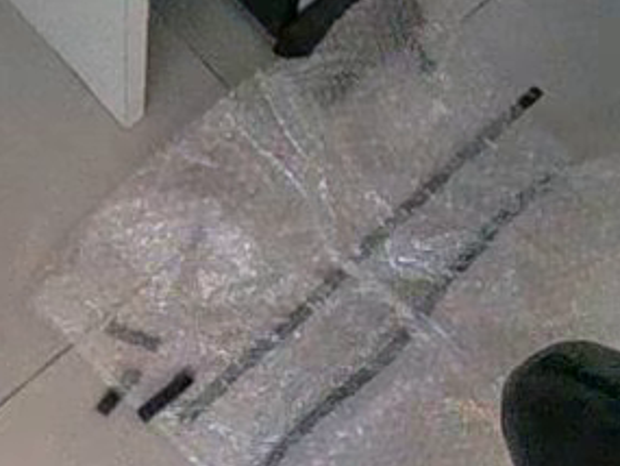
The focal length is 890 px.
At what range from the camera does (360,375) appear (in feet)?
2.218

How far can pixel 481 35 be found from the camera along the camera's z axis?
783 millimetres

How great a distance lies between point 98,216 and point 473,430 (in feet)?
1.091

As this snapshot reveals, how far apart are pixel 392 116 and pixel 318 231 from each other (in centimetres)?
11.6

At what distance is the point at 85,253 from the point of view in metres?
0.672

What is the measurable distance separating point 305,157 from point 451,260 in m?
0.140

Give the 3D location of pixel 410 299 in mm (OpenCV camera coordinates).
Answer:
(76, 53, 700)

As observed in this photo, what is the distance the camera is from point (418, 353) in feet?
2.259

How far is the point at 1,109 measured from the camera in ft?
2.293

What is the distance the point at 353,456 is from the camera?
2.164 ft

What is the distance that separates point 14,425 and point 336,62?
0.386 metres

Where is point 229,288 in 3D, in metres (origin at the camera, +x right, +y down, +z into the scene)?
(-0.063, 0.043, 0.680)

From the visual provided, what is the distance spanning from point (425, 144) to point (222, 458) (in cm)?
29.9

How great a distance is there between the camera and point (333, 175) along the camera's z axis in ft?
2.350

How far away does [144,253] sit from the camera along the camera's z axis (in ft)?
2.224

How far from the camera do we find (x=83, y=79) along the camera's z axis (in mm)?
711

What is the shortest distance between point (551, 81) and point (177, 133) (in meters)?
0.316

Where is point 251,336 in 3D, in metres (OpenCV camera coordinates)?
(-0.045, 0.079, 0.672)
